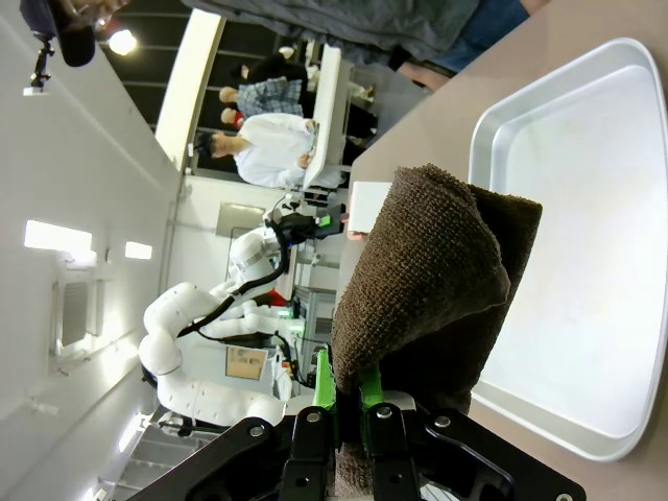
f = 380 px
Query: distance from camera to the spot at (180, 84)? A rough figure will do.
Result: Estimated at 5.2 metres.
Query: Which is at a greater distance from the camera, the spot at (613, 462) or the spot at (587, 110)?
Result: The spot at (587, 110).
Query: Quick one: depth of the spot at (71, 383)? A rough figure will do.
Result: That's 2.5 metres.
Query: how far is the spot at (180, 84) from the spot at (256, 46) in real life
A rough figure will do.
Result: Close to 1.4 metres.
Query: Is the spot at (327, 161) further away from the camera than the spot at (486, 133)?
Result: Yes
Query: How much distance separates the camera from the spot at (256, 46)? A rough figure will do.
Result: Maybe 5.7 metres.
